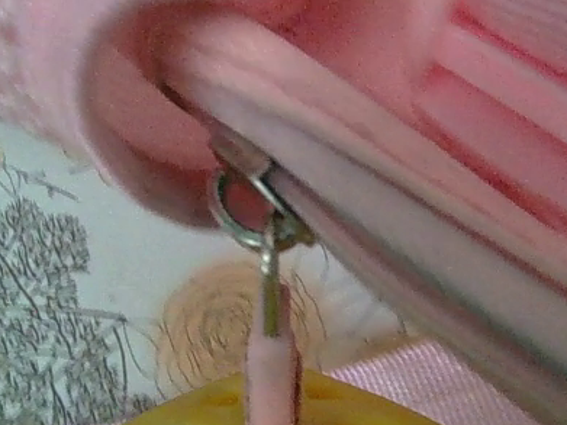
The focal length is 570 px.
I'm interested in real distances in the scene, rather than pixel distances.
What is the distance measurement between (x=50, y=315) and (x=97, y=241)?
0.91 inches

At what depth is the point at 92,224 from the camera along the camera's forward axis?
0.16 meters

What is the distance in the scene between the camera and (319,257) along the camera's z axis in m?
0.15

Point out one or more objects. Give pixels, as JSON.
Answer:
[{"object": "metal ring", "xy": [245, 208]}]

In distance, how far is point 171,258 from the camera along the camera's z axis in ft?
0.50

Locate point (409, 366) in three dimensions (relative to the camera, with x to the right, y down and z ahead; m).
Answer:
(0.029, 0.036, 0.135)

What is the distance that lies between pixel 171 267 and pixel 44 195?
46mm

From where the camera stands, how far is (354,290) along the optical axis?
14.7cm

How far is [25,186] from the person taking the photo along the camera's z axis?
164 millimetres

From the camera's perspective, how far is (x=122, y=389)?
0.440 ft

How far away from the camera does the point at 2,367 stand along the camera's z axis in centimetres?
13.6

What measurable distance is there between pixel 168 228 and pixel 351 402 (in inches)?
3.56

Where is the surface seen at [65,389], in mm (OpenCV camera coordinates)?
(-52, 42, 134)

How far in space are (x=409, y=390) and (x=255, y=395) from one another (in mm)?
77

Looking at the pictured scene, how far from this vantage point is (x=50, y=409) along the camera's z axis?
0.13 m
